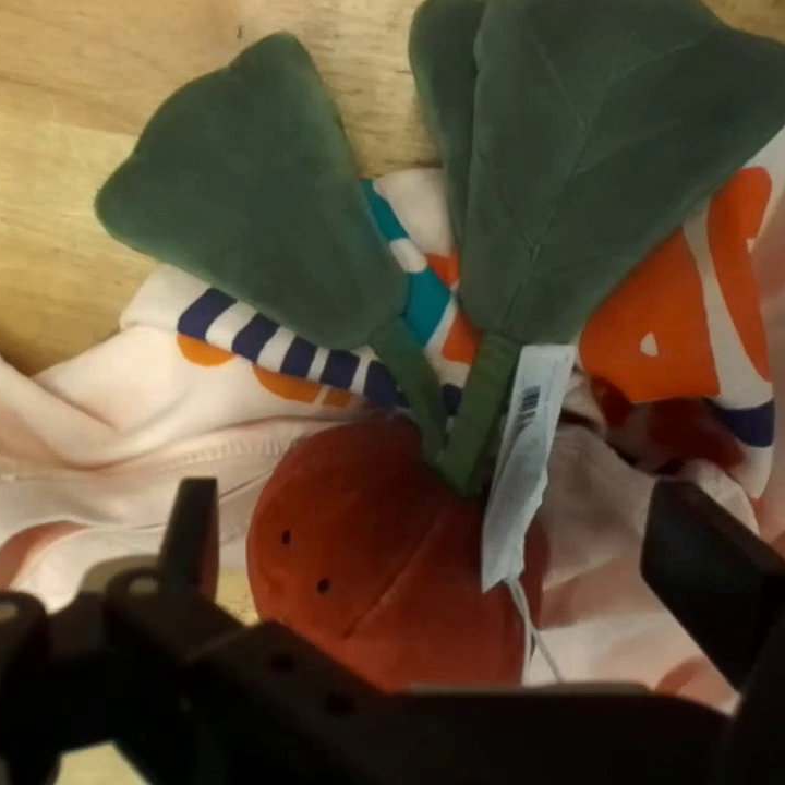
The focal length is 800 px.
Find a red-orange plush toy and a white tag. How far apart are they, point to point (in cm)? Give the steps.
Red-orange plush toy: at (364, 532), depth ~ 18.6 cm
White tag: at (548, 358), depth ~ 16.9 cm
Difference in the image plane ~ 5.5 cm
Depth difference = 18.6 - 16.9 = 1.7 cm
Distance = sqrt(difference in the image plane**2 + depth difference**2) = sqrt(5.5**2 + 1.7**2) = 5.8 cm
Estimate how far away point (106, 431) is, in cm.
23.5
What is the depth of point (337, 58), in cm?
22.5
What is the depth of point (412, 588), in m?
0.181
